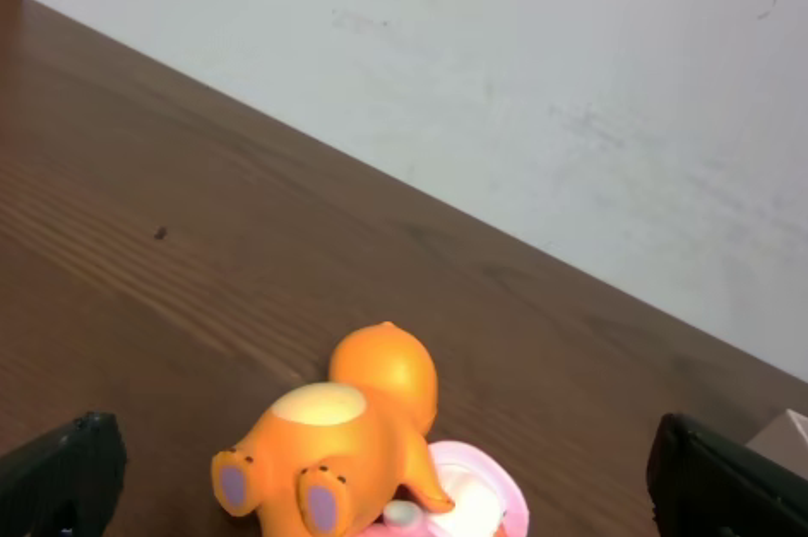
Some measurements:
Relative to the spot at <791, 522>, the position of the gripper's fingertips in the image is higher.
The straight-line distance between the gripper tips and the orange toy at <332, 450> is 5.0 inches.
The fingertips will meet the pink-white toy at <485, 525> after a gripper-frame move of 1.8 inches to the right, 5.4 inches down and 3.5 inches forward.
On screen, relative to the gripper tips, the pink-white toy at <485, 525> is lower.
